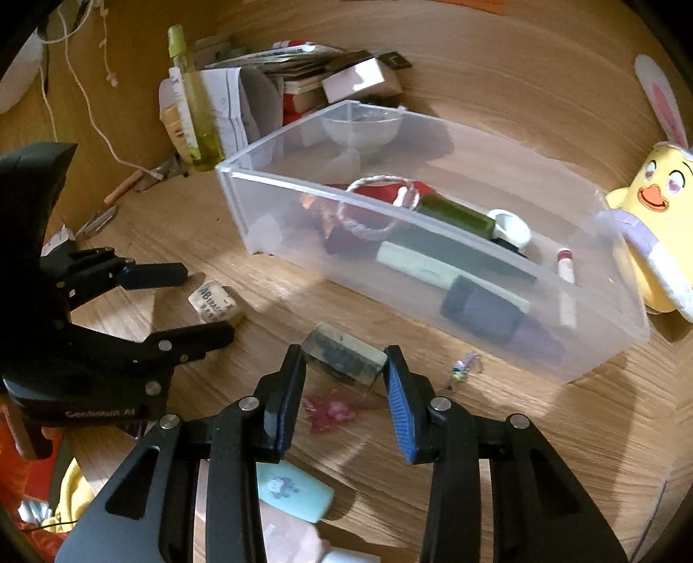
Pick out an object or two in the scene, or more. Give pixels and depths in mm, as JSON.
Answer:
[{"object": "dark bottle", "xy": [498, 316], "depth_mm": 117}, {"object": "tiny charm", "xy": [464, 368], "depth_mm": 137}, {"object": "grey eraser", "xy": [344, 357], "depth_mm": 108}]

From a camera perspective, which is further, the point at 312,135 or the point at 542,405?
the point at 312,135

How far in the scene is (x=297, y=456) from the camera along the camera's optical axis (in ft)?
0.373

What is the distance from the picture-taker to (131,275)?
0.145m

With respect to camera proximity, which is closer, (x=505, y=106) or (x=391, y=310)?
(x=391, y=310)

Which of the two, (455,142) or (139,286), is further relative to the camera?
(455,142)

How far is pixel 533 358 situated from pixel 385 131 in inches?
8.95

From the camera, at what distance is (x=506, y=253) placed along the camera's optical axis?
0.090m

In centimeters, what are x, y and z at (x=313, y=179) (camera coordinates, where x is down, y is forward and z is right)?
(-9.4, 22.1, -2.4)

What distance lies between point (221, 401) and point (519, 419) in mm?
144

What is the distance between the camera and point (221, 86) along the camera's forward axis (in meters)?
0.213

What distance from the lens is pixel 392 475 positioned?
0.346ft

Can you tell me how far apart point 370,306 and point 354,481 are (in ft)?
0.343

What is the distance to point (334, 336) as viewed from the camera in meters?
0.112

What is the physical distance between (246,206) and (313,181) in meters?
0.084

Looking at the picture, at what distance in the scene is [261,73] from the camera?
0.207m

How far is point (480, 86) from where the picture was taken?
215mm

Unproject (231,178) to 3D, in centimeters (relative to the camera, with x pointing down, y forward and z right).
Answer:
(-6.5, 14.0, -6.5)
